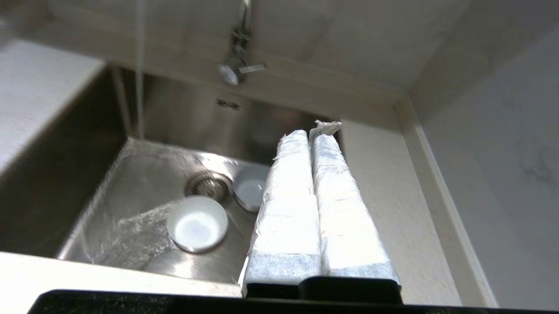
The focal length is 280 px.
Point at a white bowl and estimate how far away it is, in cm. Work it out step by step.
Location: (197, 218)
Opposite edges: (173, 240), (222, 206)
Size in the image = sqrt((222 - 173)^2 + (240 - 206)^2) = 60 px
True size ≈ 12.3 cm
Depth = focal length * true size / size in the image = 280 * 12.3 / 60 = 57.4 cm
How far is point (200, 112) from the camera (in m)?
0.650
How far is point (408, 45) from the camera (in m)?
0.611
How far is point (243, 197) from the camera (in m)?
0.697
